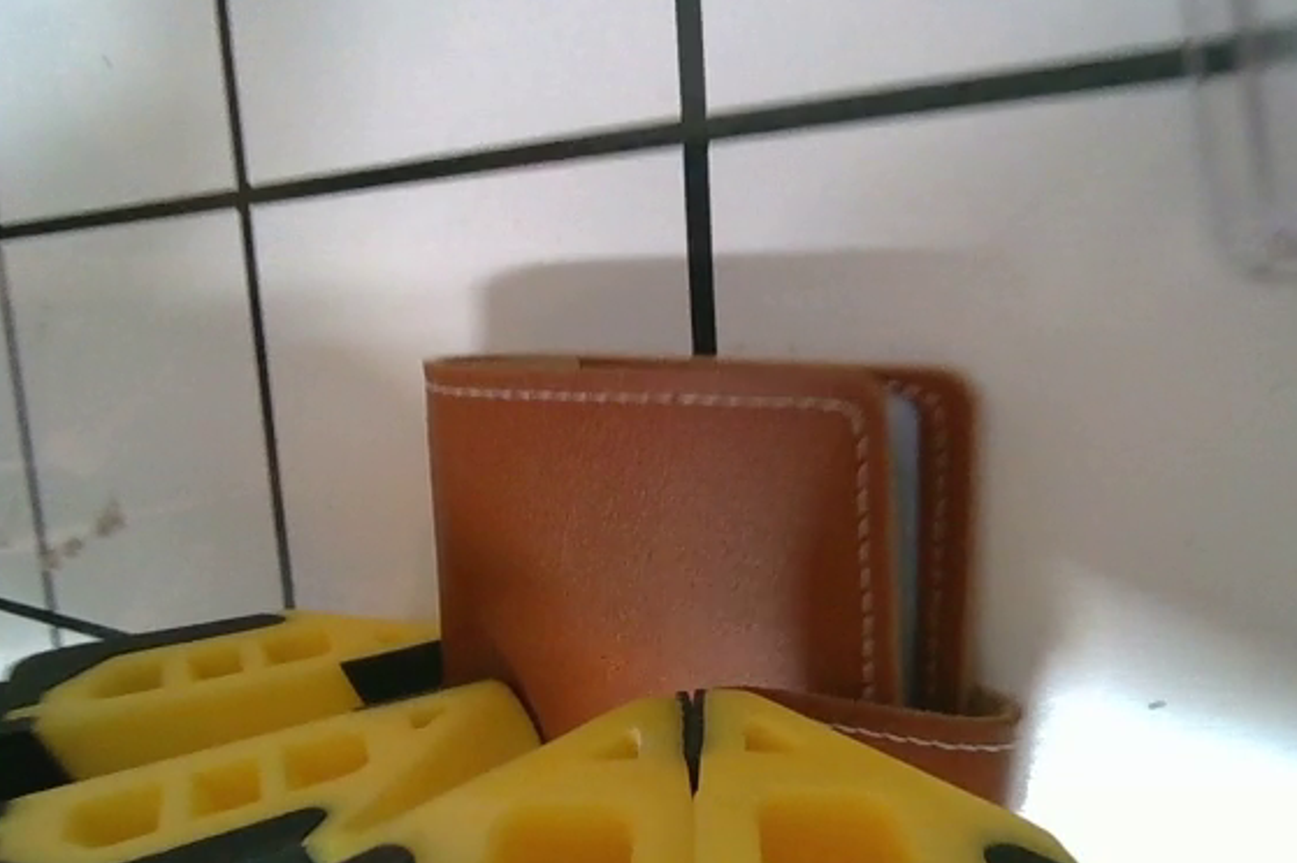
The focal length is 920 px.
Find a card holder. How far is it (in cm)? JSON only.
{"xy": [657, 523], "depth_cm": 11.6}
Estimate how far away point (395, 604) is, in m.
0.171
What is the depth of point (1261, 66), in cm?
9.1
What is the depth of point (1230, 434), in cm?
9.8
